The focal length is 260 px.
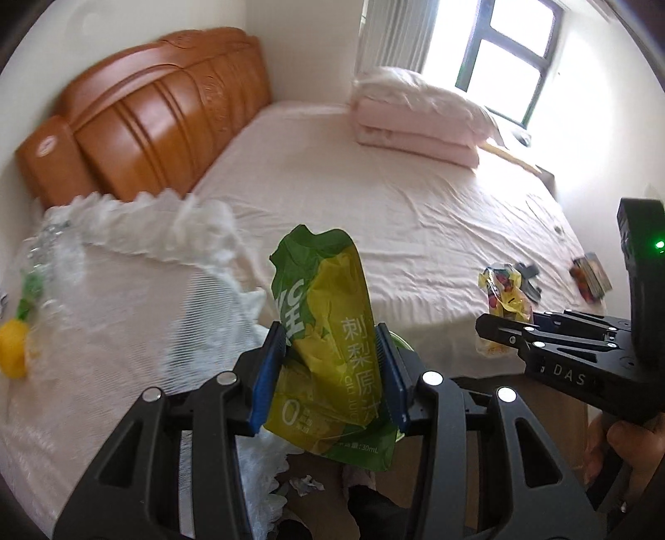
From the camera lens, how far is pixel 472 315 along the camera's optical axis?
1.920 ft

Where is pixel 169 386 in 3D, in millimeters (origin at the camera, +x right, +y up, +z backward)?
(-143, -105, -181)

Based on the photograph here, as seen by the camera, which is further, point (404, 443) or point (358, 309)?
point (404, 443)

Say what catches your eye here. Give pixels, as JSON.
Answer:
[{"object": "lace-covered table", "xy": [103, 315]}, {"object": "yellow ball", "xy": [13, 354]}]

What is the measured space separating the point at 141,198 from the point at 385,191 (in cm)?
78.9

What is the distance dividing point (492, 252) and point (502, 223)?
237 mm

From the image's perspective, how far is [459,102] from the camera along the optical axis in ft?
2.845

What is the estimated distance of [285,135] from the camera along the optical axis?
1080 millimetres

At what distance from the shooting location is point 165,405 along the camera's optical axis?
0.061m

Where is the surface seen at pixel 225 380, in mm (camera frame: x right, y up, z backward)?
(-34, -36, -75)

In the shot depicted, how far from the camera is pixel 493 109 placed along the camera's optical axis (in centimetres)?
179.2

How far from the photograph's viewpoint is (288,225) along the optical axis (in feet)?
2.412

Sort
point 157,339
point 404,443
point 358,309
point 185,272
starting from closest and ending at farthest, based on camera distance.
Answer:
1. point 358,309
2. point 157,339
3. point 185,272
4. point 404,443

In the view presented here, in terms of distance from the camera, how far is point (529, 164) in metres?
1.307

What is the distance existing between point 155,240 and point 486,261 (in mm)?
868

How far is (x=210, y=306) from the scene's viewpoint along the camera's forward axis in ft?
0.808

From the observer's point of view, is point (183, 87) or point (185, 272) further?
point (183, 87)

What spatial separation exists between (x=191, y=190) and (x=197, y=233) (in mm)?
685
